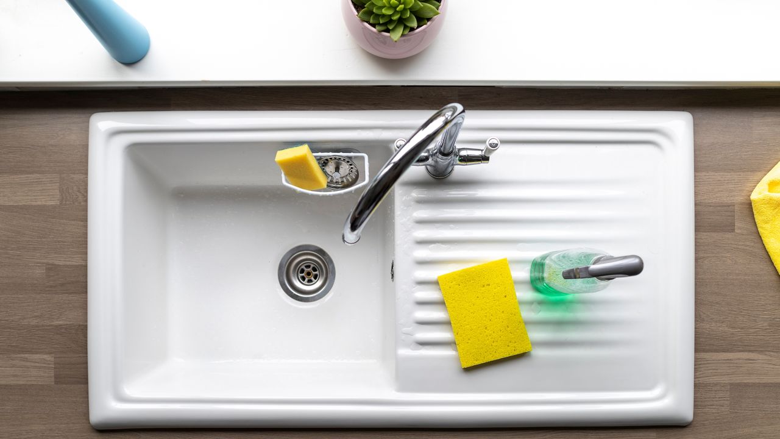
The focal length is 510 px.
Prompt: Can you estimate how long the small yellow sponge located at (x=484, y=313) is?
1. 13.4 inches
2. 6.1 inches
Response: 2. 6.1 inches

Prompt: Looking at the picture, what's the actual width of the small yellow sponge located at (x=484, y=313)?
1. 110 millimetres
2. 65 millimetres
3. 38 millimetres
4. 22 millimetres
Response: 1. 110 millimetres

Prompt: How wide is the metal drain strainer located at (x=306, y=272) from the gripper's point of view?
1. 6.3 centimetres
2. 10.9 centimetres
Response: 2. 10.9 centimetres

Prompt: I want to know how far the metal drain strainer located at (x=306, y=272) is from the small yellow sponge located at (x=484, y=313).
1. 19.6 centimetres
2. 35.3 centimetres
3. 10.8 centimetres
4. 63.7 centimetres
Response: 2. 35.3 centimetres

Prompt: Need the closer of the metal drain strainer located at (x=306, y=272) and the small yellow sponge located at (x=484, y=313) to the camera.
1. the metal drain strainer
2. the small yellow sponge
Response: 2. the small yellow sponge

